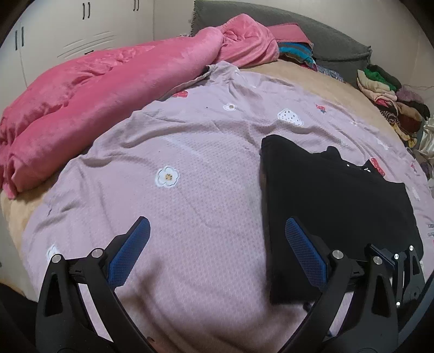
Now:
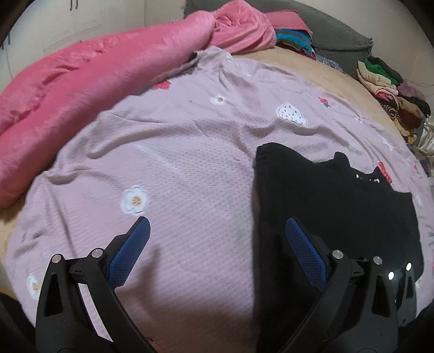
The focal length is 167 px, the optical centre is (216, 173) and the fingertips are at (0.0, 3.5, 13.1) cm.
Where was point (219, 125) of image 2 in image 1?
[232, 123]
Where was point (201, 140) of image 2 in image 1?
[219, 135]
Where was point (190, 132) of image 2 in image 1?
[210, 129]
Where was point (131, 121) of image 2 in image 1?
[159, 120]
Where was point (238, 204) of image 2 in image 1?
[249, 180]
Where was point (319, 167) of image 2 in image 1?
[315, 157]
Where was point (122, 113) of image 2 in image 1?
[152, 113]
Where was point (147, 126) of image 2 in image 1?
[173, 124]
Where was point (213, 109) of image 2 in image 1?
[226, 114]
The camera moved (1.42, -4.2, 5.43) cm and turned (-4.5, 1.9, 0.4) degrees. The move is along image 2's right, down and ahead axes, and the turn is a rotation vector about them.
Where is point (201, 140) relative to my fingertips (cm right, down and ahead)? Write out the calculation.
In image 1: (219, 135)
Lens distortion: small
With the camera's turn undone = (219, 135) rotated by (4.5, -1.9, -0.4) degrees = (213, 121)
Disparity in y = 121 - 140 = -19 px
Pixels from centre = 121 - 173 = -52 px
Depth = (focal length · move down - pixels from centre · move ahead) / disparity = (167 · (-4.2) - (-52) · 5.43) / (-19) = (-701.4 - (-282.36)) / (-19) = -419.04 / (-19) = 22.1 cm
Right of the camera = (x - centre x) · depth / focal length = (201 - 216) · 22.1 / 167 = -2.0 cm
Down from the camera = (y - centre y) · depth / focal length = (140 - 173) · 22.1 / 167 = -4.4 cm
From the fingertips = (right, down, depth) - fingertips = (-2.0, -4.4, 22.1) - (0.0, 3.5, 13.1) = (-2.0, -7.9, 9.0) cm
Between the fingers? no
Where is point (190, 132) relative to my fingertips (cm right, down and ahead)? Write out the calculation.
In image 1: (210, 129)
Lens distortion: small
With the camera's turn undone = (210, 129) rotated by (4.5, -1.9, -0.4) degrees = (204, 115)
Disparity in y = 115 - 132 = -17 px
Pixels from centre = 115 - 173 = -58 px
Depth = (focal length · move down - pixels from centre · move ahead) / disparity = (167 · (-4.2) - (-58) · 5.43) / (-17) = (-701.4 - (-314.94)) / (-17) = -386.46 / (-17) = 22.7 cm
Right of the camera ≈ -3.7 cm
Down from the camera ≈ -5.7 cm
From the fingertips = (right, down, depth) - fingertips = (-3.7, -5.7, 22.7) - (0.0, 3.5, 13.1) = (-3.7, -9.2, 9.6) cm
Between the fingers? no
